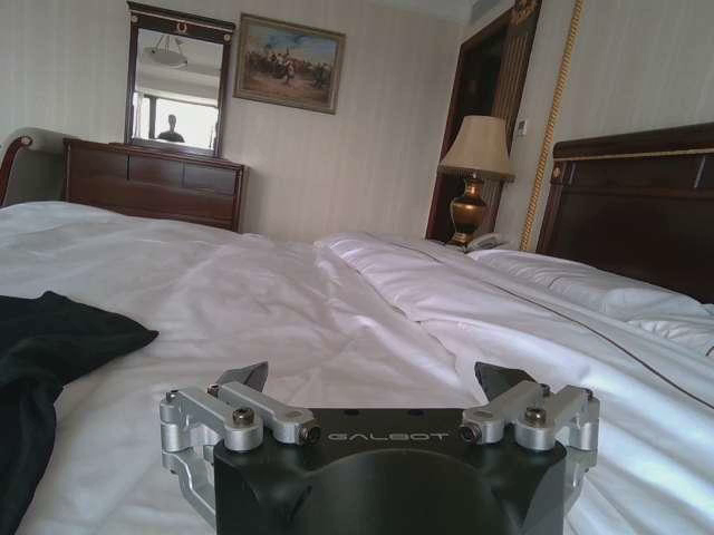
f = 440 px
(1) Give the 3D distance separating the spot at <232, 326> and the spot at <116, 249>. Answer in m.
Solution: Approx. 0.50m.
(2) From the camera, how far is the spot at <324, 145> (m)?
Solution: Approx. 3.56m.
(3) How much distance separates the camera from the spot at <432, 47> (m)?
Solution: Approx. 3.53m.
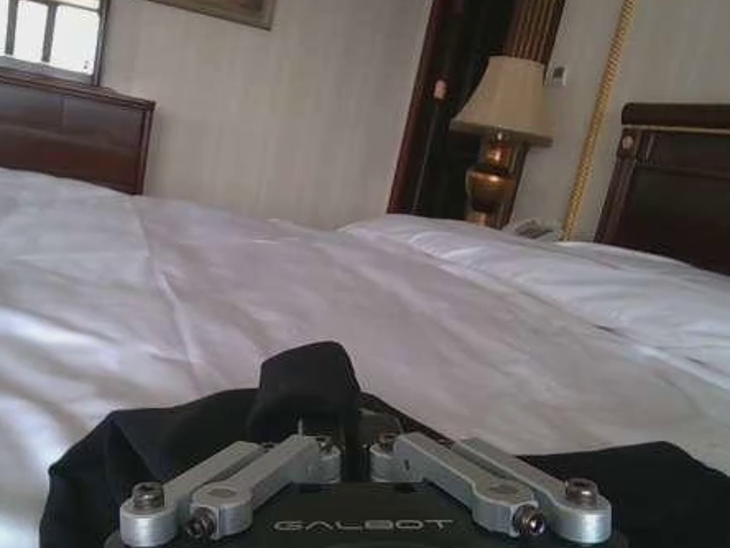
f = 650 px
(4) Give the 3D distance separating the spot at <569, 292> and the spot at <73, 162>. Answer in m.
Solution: Approx. 2.38m.
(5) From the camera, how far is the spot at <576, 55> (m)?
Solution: Approx. 2.81m.
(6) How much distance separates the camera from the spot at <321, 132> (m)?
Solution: Approx. 3.83m.
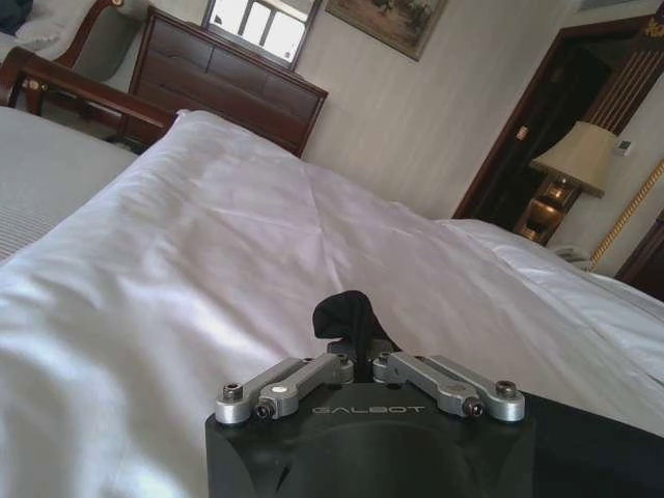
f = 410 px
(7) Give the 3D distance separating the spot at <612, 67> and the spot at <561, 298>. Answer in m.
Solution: Approx. 2.85m.
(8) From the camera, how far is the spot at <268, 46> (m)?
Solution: Approx. 2.94m.
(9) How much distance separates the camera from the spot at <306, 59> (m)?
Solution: Approx. 3.05m.
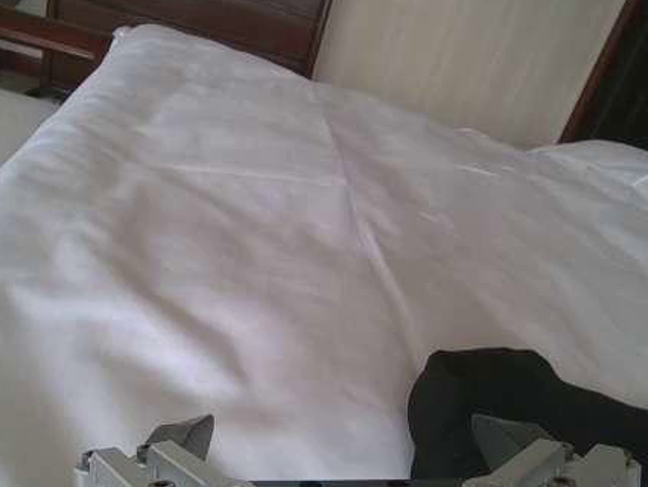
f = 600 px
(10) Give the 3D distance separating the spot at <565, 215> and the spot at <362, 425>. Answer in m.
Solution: Approx. 0.64m.
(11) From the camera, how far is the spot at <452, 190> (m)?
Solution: Approx. 0.74m.
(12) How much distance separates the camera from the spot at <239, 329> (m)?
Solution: Approx. 0.32m.
